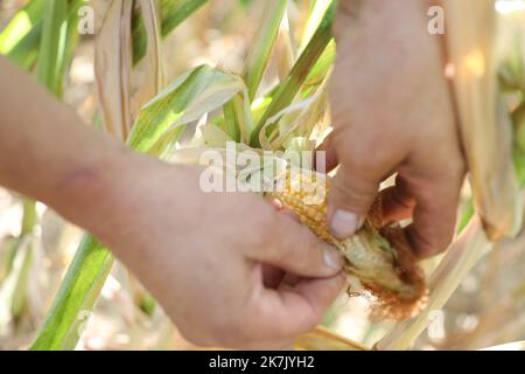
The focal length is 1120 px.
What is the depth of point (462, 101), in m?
0.683
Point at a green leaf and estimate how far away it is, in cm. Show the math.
Location: (148, 140)
Edges: (43, 348), (207, 66)
Size in pixels = √((207 − 43)² + (348 − 66)²) = 326 px
Actual size ≈ 23.8 cm
Depth = focal length × actual size ÷ size in pixels = 1120 × 23.8 ÷ 326 = 81.8 cm
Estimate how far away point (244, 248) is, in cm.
68.1
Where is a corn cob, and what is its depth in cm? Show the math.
Location: (362, 248)
Edges: (285, 174), (421, 306)
Size in pixels = √((421 − 285)² + (306 − 174)²) = 190 px
Actual size ≈ 12.6 cm
Depth = focal length × actual size ÷ size in pixels = 1120 × 12.6 ÷ 190 = 74.3 cm
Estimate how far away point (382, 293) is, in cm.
75.6
